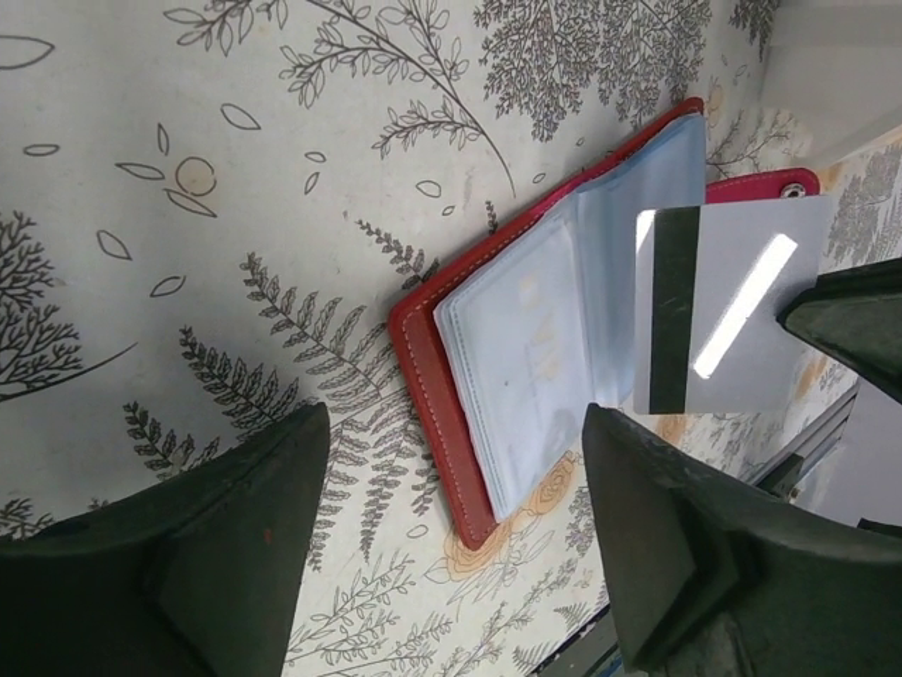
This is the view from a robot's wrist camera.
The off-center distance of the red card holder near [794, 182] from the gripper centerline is 14.1 cm to the right.
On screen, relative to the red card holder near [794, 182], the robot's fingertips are lower.
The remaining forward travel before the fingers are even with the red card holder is 13.6 cm.
